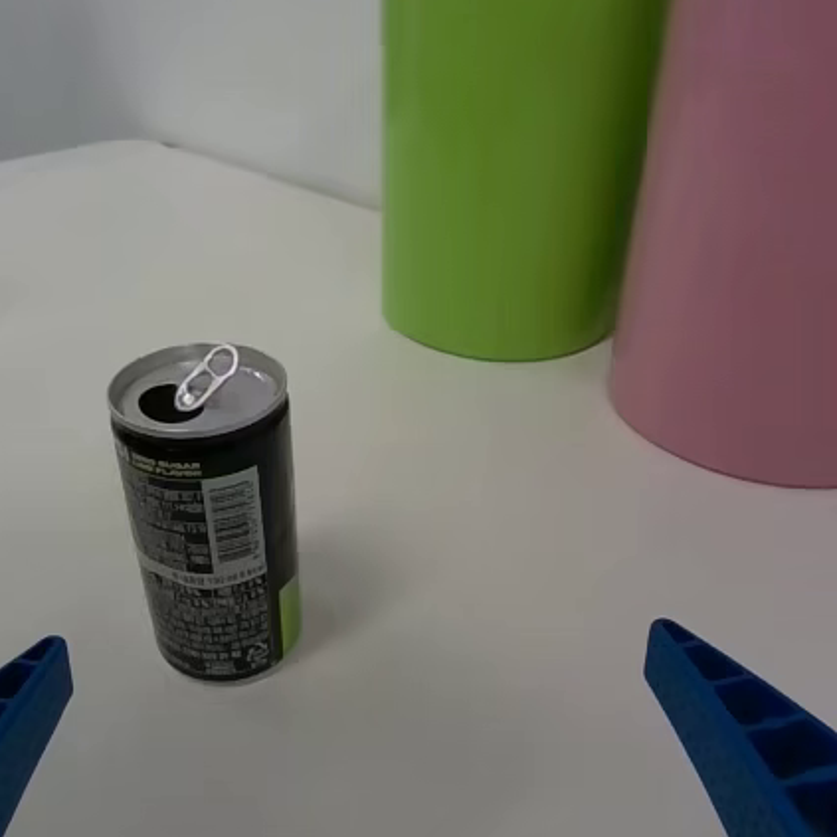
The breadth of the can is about 49 mm.
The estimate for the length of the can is 110 mm.
